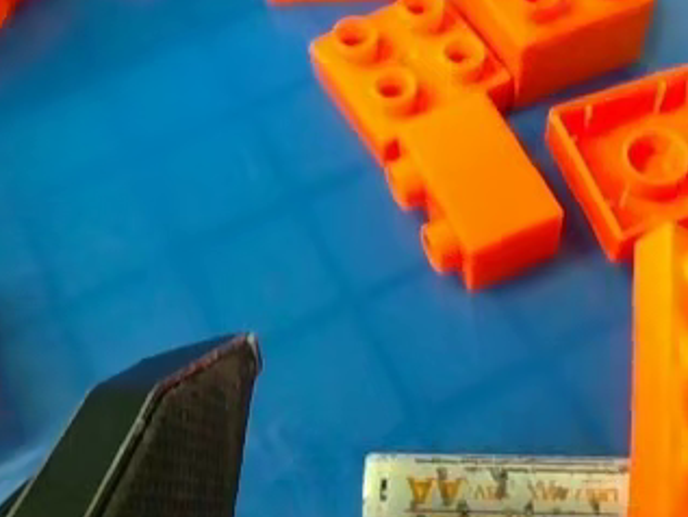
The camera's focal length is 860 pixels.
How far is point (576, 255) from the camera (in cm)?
16.2
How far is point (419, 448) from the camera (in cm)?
14.4
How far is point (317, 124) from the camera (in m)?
0.18
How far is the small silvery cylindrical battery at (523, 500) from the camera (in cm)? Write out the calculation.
Physical size ≈ 4.2 cm
Edges: (363, 496), (625, 503)
Size in pixels = √((625 − 363)² + (503 − 496)²) = 262 px
Depth = focal length × physical size / size in pixels = 860 × 4.2 / 262 = 13.8 cm
